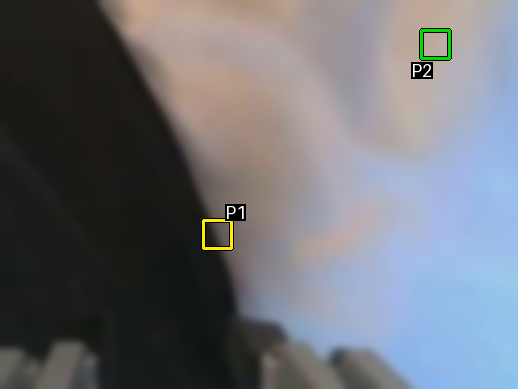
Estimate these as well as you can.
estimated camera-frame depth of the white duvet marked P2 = 24.1 cm
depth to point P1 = 24.9 cm
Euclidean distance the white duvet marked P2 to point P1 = 9.6 cm
